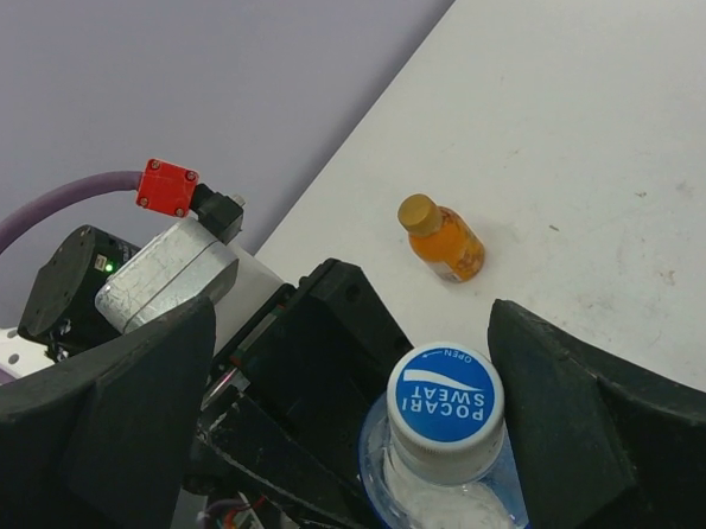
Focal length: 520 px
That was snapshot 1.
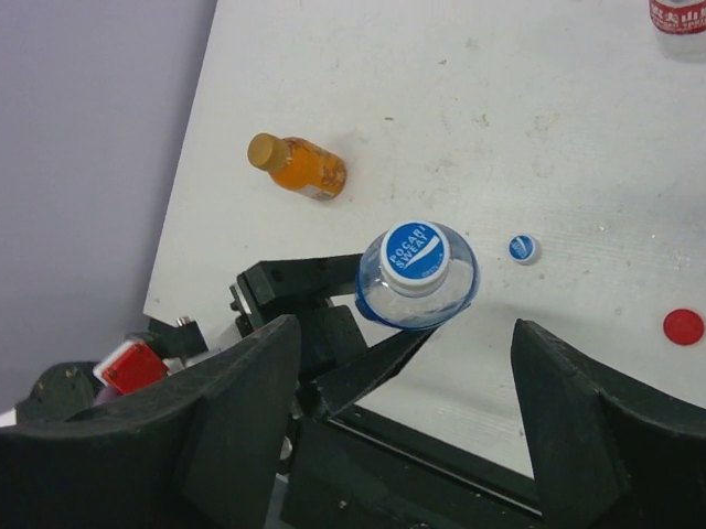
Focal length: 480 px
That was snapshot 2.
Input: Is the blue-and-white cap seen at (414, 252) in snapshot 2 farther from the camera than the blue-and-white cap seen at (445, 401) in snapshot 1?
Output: Yes.
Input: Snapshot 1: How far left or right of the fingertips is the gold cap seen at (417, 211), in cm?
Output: Right by 6.2 cm.
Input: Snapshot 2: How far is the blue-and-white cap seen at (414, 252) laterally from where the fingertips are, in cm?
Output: Right by 0.3 cm.
